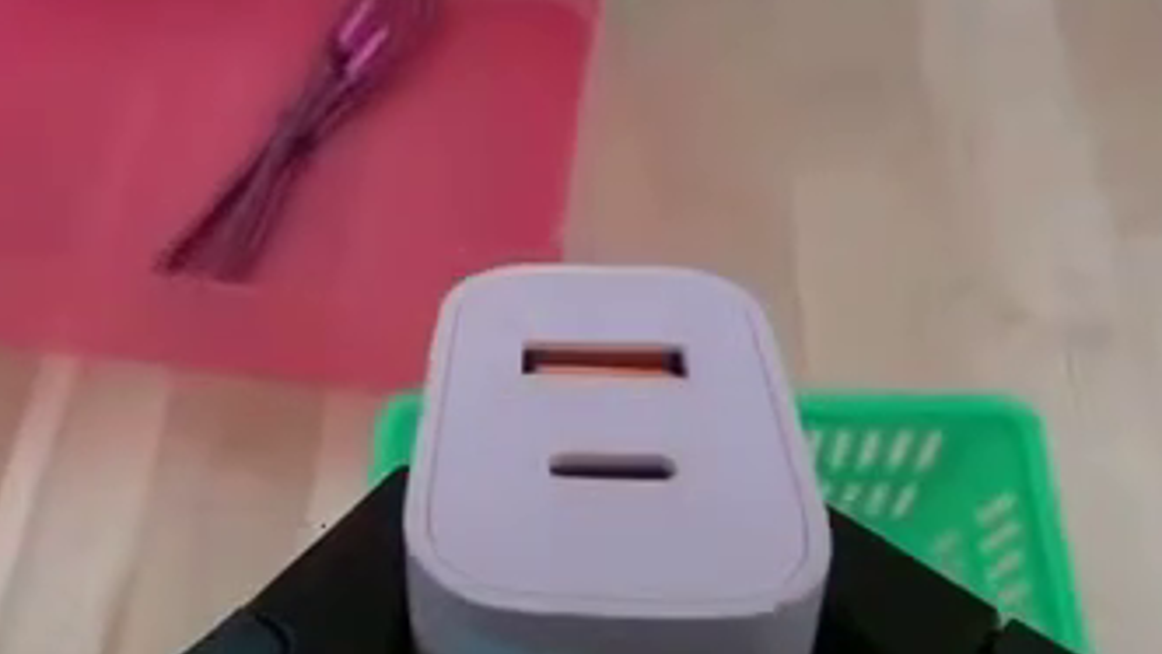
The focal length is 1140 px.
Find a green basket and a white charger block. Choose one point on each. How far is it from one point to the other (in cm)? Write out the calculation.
Green basket: at (932, 463), depth ~ 27.4 cm
White charger block: at (621, 547), depth ~ 7.1 cm
Offset in the image plane ~ 10.9 cm
Depth offset = 27.4 - 7.1 = 20.3 cm
Straight-line distance = sqrt(offset in the image plane**2 + depth offset**2) = sqrt(10.9**2 + 20.3**2) = 23.0 cm
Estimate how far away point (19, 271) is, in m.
0.293
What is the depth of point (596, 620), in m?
0.067
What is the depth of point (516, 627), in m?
0.069
